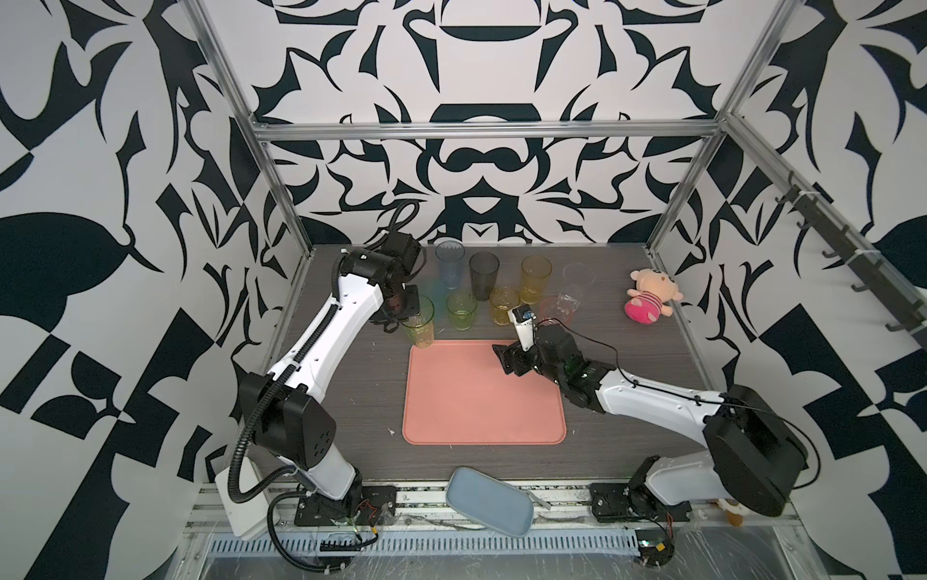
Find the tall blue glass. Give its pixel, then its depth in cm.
(450, 253), 106.6 cm
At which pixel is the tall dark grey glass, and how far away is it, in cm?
(484, 267), 102.0 cm
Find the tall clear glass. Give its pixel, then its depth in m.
(576, 277), 0.982 m
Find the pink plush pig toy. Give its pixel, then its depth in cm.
(654, 292), 104.1 cm
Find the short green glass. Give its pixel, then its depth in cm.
(459, 305), 105.1 cm
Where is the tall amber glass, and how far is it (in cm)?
(535, 268), 100.4 cm
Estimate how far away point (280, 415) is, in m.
0.47
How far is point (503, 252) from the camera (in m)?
1.26
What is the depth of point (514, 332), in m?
0.77
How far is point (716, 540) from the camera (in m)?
0.72
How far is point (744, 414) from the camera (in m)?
0.49
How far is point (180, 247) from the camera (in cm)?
73.4
